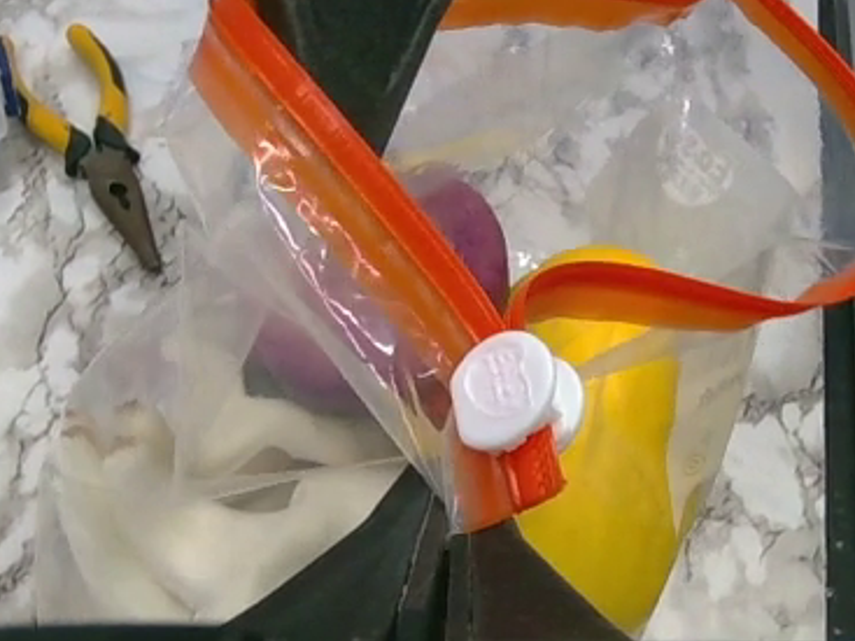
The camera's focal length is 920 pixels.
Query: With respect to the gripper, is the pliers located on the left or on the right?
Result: left
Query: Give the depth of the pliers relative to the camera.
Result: around 0.418 meters
